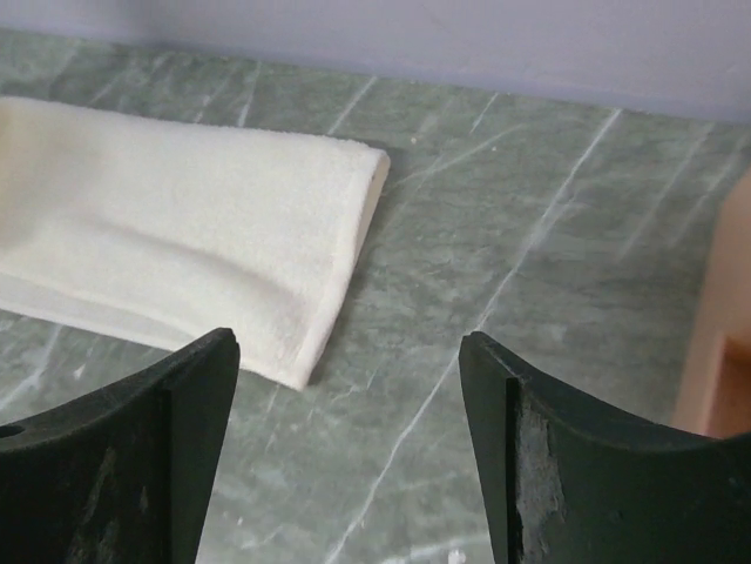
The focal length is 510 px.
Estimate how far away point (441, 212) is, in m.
0.293
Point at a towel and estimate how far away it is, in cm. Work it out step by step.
Pixel: (132, 228)
Edge pixels: (49, 320), (115, 113)
Span in the image = sqrt((115 - 49)^2 + (320 - 113)^2) = 217 px
True span: about 15.9 cm
Depth = focal length * true span / span in the image = 510 * 15.9 / 217 = 37.4 cm
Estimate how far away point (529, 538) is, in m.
0.085
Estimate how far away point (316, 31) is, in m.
0.330
